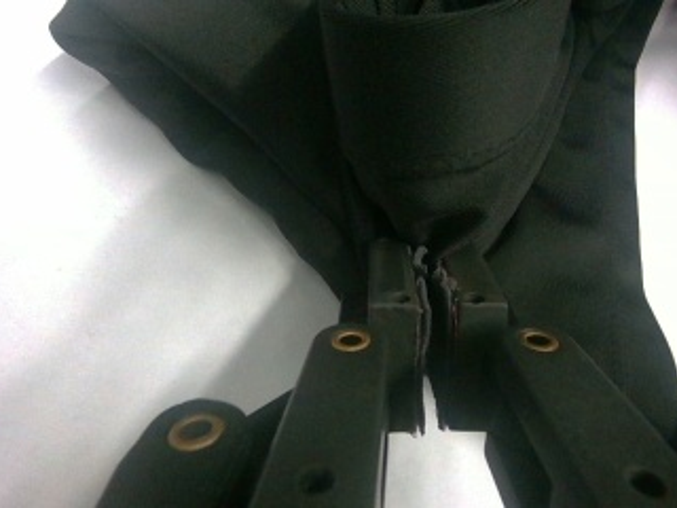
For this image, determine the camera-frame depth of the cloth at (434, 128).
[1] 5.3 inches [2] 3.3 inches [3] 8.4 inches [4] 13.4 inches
2
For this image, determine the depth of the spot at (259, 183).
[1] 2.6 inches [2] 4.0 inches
2
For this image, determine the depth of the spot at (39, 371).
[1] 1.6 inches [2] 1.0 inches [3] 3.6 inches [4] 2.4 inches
3
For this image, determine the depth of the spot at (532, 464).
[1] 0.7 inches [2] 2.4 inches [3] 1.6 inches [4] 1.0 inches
2
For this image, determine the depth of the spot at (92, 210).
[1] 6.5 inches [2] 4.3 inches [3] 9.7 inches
2
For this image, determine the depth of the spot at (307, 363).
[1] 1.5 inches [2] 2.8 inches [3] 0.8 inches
2
